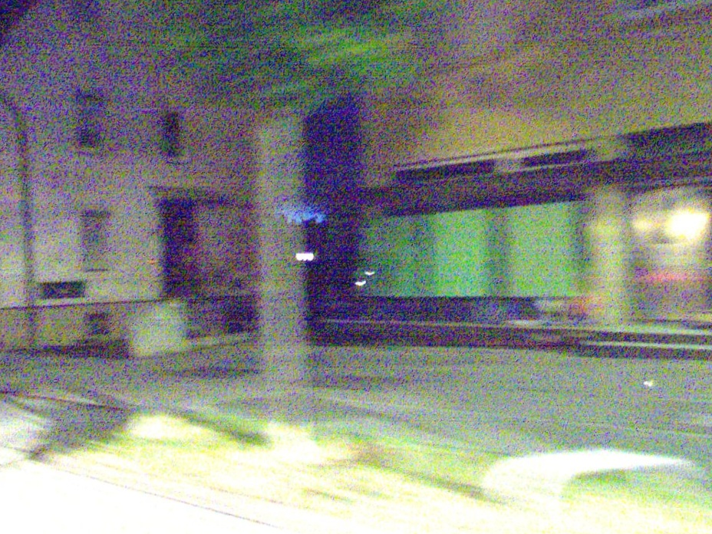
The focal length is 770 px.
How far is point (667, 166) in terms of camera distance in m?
10.8

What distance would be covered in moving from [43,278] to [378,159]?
926 cm

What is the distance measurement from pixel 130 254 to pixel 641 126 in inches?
546

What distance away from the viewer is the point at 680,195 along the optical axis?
12464 millimetres

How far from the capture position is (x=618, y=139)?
1201cm

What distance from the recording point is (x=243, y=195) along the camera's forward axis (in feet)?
78.0

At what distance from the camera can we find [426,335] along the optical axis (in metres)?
13.5

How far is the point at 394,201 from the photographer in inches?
541

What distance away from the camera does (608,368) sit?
10.4 m

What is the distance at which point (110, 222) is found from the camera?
20223 mm

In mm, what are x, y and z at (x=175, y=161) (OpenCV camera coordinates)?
(-5187, -2931, 22009)

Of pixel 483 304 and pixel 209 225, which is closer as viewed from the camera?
pixel 483 304

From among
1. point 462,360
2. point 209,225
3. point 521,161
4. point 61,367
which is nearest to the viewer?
point 462,360

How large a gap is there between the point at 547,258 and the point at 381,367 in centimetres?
315

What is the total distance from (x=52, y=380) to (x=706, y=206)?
1091 centimetres

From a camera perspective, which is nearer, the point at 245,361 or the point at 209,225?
the point at 245,361

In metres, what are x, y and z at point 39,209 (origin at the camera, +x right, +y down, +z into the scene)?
(-7.74, -1.37, 18.70)

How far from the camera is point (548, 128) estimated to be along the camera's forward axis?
41.3 feet

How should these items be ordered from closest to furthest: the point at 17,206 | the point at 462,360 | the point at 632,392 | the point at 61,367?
1. the point at 632,392
2. the point at 462,360
3. the point at 61,367
4. the point at 17,206

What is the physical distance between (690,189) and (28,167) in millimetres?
14684

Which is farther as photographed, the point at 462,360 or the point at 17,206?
the point at 17,206

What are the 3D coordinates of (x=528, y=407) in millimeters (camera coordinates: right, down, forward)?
(1796, 1423, 7945)

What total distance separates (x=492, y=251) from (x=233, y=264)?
1214cm
